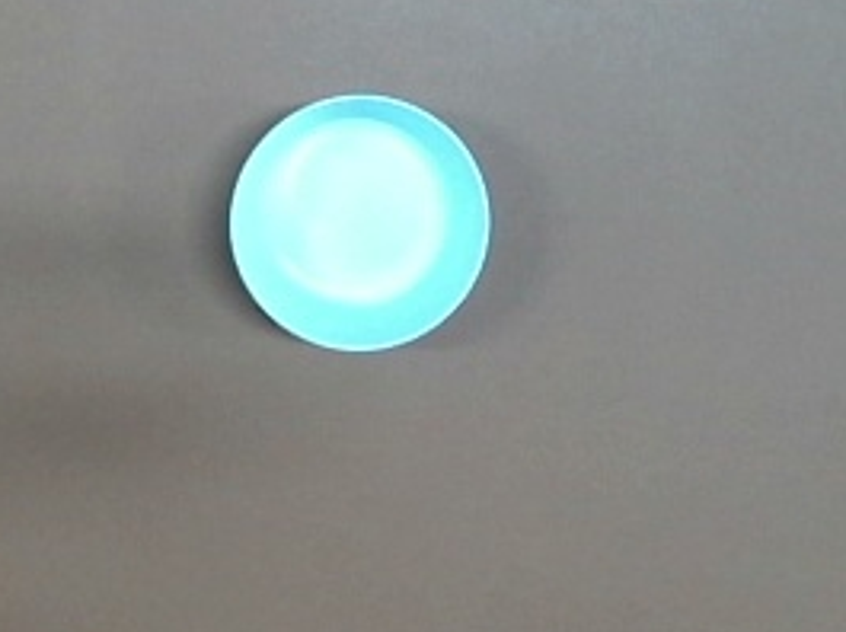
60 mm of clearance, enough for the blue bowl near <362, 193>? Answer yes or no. no
